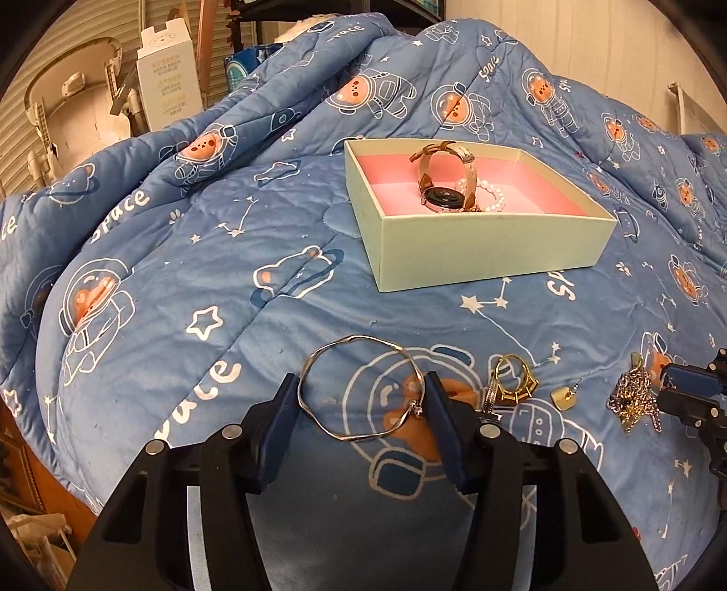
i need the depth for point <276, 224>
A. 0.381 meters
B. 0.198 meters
B. 0.198 meters
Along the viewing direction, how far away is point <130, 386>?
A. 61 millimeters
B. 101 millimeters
B. 101 millimeters
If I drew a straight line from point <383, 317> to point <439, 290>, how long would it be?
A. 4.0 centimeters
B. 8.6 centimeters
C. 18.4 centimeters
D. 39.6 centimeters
A. 4.0 centimeters
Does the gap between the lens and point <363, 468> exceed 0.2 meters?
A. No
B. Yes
A. No
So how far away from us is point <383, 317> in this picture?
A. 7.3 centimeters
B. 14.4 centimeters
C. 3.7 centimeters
B. 14.4 centimeters
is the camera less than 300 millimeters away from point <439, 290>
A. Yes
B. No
A. Yes
